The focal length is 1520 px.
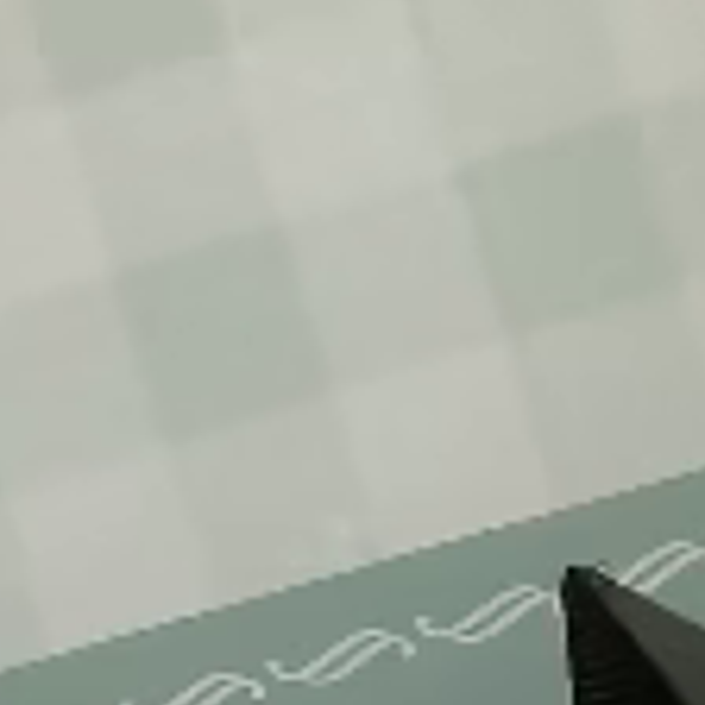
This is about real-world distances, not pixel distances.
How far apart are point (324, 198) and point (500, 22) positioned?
5.2 centimetres

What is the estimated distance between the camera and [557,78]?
1.049 feet

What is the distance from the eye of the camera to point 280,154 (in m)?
0.324

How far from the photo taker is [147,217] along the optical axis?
0.326 m

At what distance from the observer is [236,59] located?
322 millimetres

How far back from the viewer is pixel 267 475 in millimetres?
330

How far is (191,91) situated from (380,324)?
0.064m

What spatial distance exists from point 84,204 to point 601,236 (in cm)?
11.1

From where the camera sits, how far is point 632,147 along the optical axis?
0.320 metres

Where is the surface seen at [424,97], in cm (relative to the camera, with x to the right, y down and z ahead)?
(1.5, -5.4, 32.1)

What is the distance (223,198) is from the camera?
1.067 ft

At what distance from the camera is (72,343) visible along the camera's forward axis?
33.0cm

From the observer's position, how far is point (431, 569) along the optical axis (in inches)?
13.01

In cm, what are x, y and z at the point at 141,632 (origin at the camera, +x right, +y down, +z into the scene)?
(-4.7, 6.3, 33.5)

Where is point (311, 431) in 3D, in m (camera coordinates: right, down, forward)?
(-0.009, 0.017, 0.329)

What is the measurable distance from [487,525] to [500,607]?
1.8cm

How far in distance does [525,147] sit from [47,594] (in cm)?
14.3

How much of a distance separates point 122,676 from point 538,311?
12.2 centimetres
